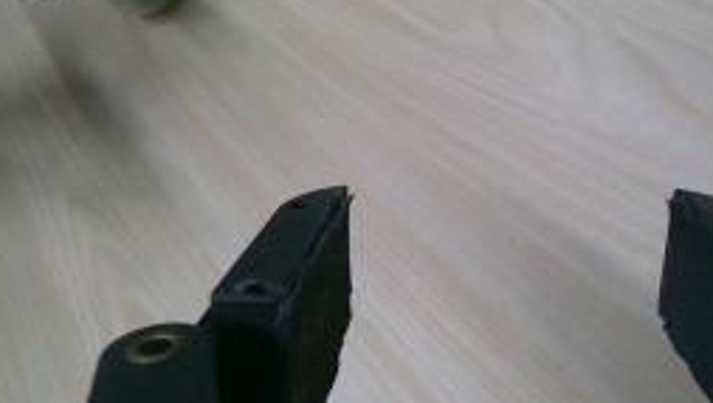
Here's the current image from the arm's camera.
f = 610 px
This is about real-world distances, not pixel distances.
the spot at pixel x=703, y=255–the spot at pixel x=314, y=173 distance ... 16.5 cm
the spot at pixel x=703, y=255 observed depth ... 8.3 cm
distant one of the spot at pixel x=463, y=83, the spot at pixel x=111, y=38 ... the spot at pixel x=111, y=38
